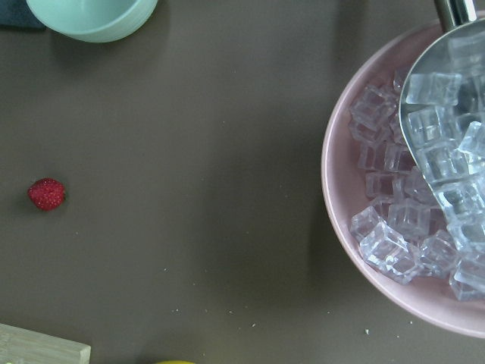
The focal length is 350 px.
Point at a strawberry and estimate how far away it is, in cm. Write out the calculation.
Location: (46, 192)
Edge pixels: (35, 181), (59, 205)
Apparent size = √((59 − 35)² + (205 − 181)²) = 34 px
Real size ≈ 3.2 cm
Distance = focal length × real size / apparent size = 350 × 3.2 / 34 = 32.9 cm
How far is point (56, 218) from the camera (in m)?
0.36
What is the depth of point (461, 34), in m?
0.21
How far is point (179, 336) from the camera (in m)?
0.33
